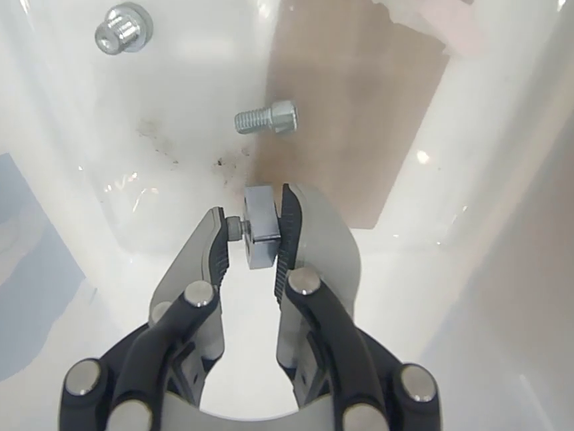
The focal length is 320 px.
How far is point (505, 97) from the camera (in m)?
0.122
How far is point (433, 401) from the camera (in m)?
0.065
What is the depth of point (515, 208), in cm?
15.5
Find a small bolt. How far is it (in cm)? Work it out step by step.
Pixel: (279, 117)
Endpoints: (235, 117), (297, 117)
Size in pixels = 297 − 235 = 62 px
Physical size ≈ 2.2 cm
Depth = focal length × physical size / size in pixels = 320 × 2.2 / 62 = 11.4 cm
